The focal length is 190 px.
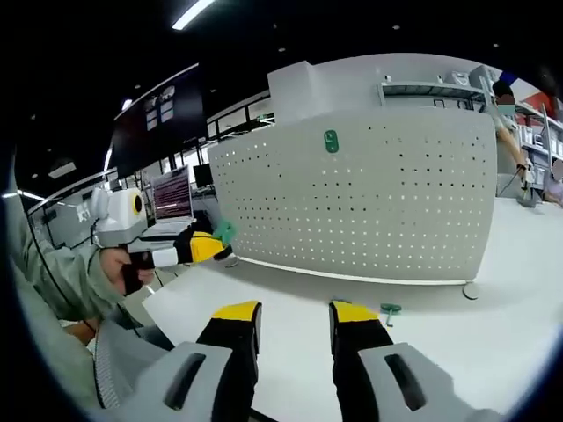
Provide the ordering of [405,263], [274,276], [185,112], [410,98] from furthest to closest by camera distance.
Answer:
[410,98]
[185,112]
[274,276]
[405,263]

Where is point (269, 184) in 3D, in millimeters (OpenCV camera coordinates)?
(-54, -75, 430)

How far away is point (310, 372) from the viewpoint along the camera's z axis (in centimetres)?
21.4

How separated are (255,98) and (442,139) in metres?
4.170

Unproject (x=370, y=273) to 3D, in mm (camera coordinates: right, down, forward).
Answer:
(180, 133, 389)

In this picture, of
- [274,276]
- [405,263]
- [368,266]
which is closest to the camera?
[405,263]

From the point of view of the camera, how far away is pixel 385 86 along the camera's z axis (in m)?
1.559

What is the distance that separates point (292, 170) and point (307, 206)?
8.3cm

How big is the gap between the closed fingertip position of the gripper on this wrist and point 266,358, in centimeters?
23.0

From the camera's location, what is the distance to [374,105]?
2.142 metres

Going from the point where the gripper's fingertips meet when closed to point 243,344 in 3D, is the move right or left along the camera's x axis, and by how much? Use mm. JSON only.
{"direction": "left", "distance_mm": 30}

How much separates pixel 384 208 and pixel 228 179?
0.400 meters

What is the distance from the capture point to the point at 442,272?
0.300 meters

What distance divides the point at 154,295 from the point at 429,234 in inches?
29.29

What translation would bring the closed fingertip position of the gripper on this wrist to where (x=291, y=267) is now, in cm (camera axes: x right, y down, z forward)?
(-1.4, 8.5, 36.7)

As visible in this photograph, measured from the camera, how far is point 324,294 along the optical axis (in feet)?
1.265

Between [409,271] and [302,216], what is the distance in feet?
0.907

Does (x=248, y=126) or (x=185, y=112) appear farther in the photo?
(x=248, y=126)

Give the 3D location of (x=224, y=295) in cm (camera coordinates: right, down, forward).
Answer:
(-17.3, 20.4, 42.3)

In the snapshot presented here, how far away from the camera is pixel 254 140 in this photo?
0.403m

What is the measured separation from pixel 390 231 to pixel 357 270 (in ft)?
0.406

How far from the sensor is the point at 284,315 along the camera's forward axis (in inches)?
13.65

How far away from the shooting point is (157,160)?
61.2 cm

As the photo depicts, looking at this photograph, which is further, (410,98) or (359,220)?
(410,98)

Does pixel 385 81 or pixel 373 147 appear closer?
pixel 373 147

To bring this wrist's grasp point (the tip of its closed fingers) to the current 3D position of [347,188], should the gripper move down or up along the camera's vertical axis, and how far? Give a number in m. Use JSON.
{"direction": "up", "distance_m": 0.109}

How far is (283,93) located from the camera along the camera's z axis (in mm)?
2498
